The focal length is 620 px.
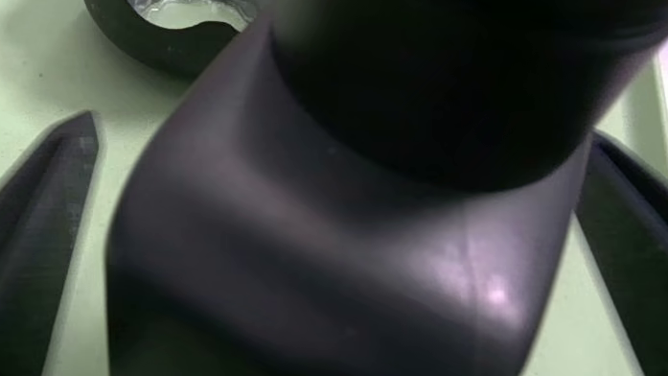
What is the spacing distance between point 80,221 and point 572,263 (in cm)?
14.5

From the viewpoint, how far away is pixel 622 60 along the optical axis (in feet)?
0.175

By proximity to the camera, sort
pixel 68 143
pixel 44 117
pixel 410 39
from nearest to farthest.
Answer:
1. pixel 410 39
2. pixel 68 143
3. pixel 44 117

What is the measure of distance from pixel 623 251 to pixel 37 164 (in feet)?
0.314

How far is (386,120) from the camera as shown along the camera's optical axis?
5.6 cm

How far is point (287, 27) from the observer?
6.0cm

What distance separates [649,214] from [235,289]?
71 millimetres

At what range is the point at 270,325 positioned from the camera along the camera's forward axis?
0.178 feet

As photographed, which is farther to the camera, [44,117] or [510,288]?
[44,117]

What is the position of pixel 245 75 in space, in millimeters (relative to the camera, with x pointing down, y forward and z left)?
(-12, 63, 9)

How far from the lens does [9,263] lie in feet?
0.258

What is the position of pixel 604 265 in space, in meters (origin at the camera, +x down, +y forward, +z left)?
(0.013, 0.109, -0.045)

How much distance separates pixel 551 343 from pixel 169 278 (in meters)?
0.140

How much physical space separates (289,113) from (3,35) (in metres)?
0.165

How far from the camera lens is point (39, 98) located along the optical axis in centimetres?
17.5

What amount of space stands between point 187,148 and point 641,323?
0.248ft

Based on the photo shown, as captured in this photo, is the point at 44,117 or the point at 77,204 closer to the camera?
the point at 77,204

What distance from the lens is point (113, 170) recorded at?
167mm

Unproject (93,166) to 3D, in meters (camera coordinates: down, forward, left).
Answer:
(-0.004, 0.116, 0.047)

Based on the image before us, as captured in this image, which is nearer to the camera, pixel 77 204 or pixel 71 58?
pixel 77 204

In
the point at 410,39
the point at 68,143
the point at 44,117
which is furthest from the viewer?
the point at 44,117

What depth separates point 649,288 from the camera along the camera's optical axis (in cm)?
9.6

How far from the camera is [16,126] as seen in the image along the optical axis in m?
0.166
